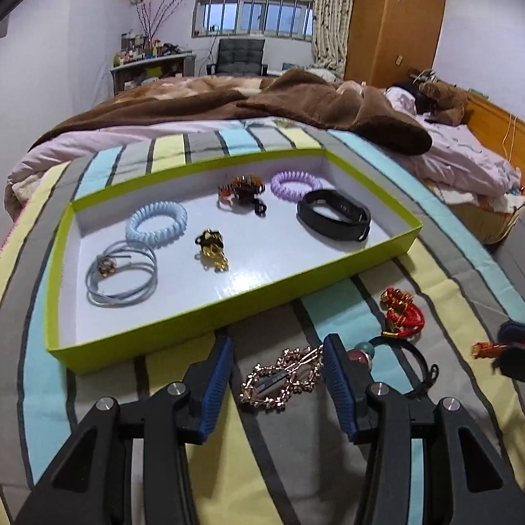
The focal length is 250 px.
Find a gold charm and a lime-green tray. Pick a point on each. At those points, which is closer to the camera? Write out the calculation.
Gold charm: at (211, 249), depth ≈ 16.7 cm
Lime-green tray: at (240, 296), depth ≈ 12.3 cm
Depths: 12.3 < 16.7
Closer to the camera: lime-green tray
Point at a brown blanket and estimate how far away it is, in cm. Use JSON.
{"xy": [321, 103], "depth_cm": 56.4}
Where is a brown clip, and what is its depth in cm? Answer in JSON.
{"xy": [242, 190], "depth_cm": 20.6}
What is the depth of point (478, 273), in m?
0.205
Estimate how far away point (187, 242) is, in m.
0.182
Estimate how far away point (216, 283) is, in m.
0.162
